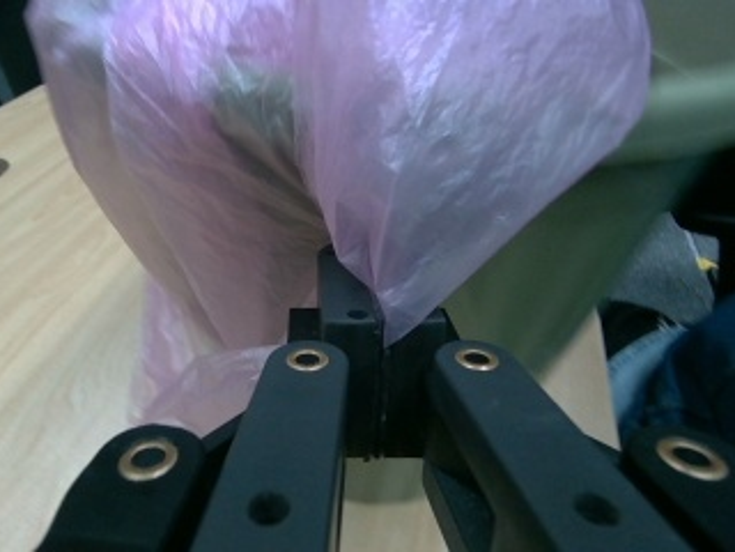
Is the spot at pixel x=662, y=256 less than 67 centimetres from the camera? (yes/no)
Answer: no
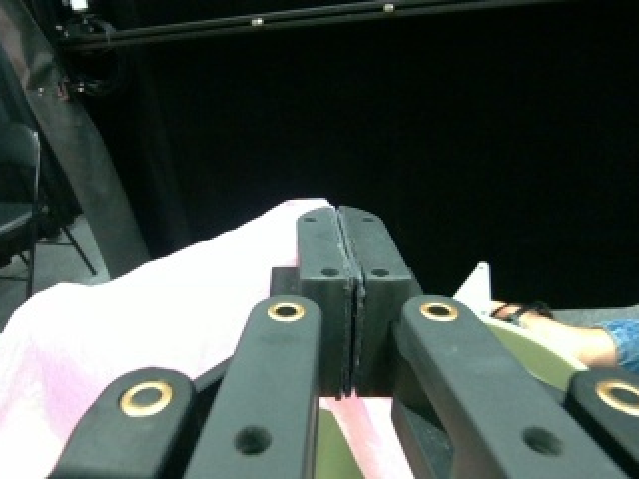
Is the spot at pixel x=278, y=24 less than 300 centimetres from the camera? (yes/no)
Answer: yes
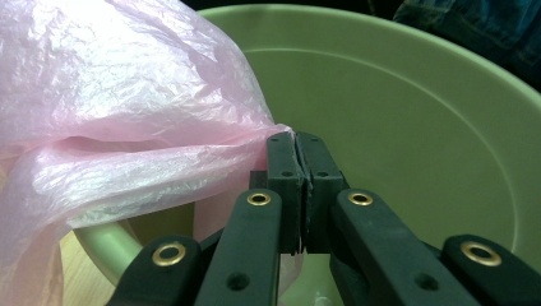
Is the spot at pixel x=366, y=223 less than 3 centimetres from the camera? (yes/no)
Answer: no
